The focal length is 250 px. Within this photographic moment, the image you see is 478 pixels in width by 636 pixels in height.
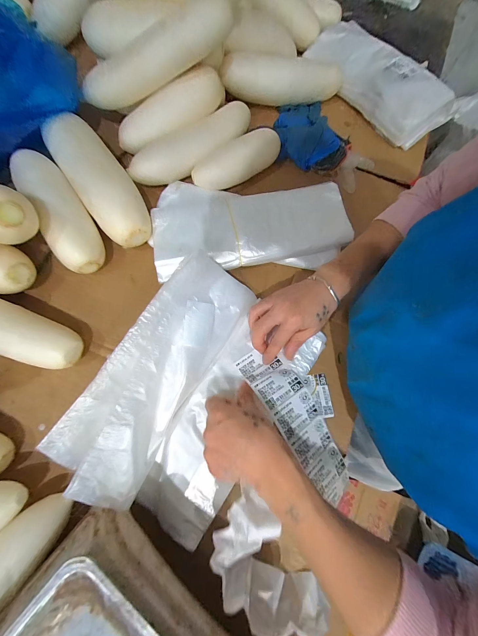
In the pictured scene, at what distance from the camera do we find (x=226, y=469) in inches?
10.10

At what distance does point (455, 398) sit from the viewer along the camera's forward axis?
0.607ft

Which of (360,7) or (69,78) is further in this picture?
(360,7)

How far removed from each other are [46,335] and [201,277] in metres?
0.204

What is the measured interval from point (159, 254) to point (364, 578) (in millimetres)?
414

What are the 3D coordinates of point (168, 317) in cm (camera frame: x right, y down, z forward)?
(-8.6, -0.1, 31.1)

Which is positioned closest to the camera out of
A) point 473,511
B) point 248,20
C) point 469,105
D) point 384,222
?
point 473,511

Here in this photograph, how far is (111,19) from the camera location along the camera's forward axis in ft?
1.208

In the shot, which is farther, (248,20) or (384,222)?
(248,20)

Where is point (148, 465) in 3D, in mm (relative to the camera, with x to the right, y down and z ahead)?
(-106, 173, 298)

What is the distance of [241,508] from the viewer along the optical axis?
25.7 centimetres

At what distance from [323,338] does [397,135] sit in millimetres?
413

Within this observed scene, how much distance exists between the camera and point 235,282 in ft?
1.170

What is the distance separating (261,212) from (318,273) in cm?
13.8

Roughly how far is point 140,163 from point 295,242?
0.275 metres

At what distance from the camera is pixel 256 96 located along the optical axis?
1.594ft

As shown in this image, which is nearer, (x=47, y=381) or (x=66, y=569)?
(x=66, y=569)

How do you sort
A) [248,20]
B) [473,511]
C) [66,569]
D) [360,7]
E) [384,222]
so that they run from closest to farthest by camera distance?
[473,511]
[66,569]
[384,222]
[248,20]
[360,7]

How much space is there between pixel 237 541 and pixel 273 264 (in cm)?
35.0

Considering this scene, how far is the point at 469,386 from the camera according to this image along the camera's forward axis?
0.585ft

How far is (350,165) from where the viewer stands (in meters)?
0.460

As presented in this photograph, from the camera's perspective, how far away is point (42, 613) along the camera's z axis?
0.193 meters

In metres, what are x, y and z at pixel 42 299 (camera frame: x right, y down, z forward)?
(-0.291, -0.027, 0.378)
